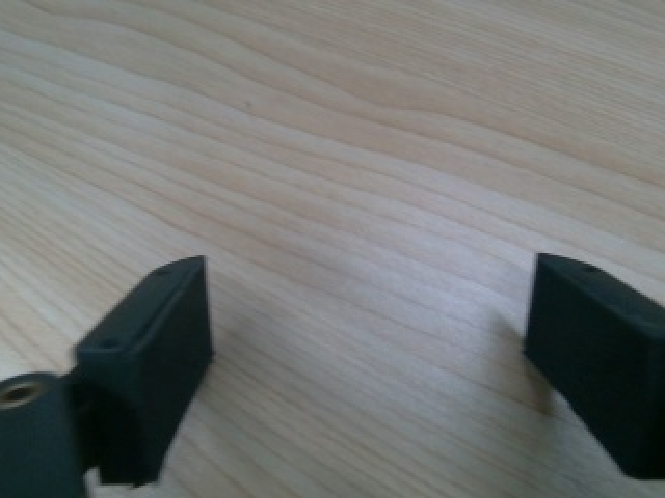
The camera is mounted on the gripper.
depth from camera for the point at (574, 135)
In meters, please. The depth is 0.134 meters.
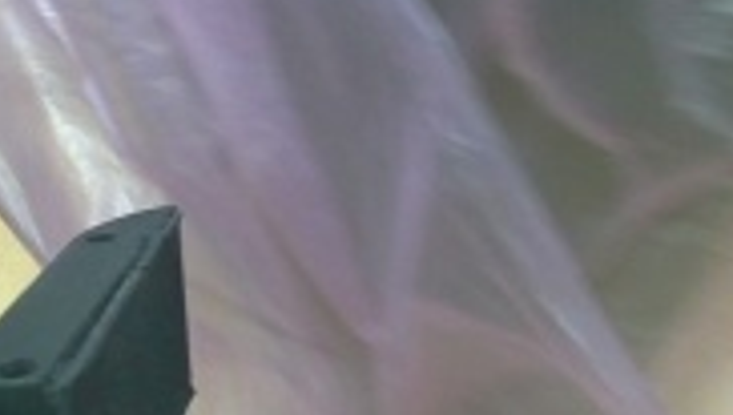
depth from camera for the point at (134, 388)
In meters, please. The depth is 0.085 meters.
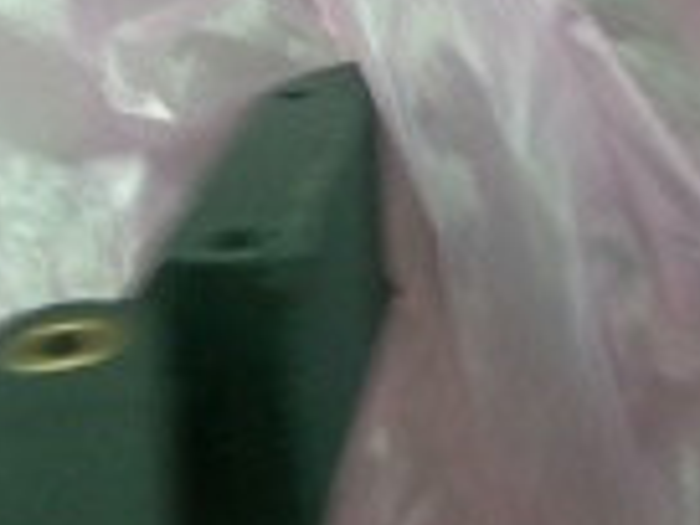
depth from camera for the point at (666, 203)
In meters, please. The depth is 0.112 meters.
